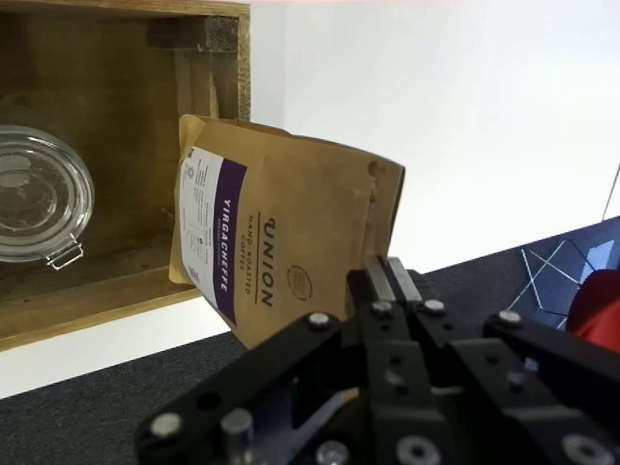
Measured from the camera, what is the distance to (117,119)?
41.0 centimetres

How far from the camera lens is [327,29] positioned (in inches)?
20.01

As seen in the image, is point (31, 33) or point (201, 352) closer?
point (31, 33)

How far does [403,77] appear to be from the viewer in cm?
59.7

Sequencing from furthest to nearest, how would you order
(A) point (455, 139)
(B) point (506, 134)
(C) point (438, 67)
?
(B) point (506, 134) → (A) point (455, 139) → (C) point (438, 67)

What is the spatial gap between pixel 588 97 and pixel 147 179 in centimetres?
86.1

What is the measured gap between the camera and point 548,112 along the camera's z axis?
2.703ft

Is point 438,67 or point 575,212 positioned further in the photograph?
point 575,212

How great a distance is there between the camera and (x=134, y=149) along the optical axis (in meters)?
0.428

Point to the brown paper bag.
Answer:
(289,213)

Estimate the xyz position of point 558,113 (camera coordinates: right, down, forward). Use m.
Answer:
(0.464, -0.222, 0.843)

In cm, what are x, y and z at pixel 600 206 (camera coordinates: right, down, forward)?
(70.0, -6.3, 108.9)

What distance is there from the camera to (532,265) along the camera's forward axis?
8.770ft

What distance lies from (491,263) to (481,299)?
0.218 metres

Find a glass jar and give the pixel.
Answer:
(11, 194)

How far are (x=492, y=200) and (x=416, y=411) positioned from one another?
805mm

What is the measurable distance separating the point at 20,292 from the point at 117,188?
0.133 meters

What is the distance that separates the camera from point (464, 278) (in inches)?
91.18

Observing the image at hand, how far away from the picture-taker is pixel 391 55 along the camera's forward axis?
57.2 cm
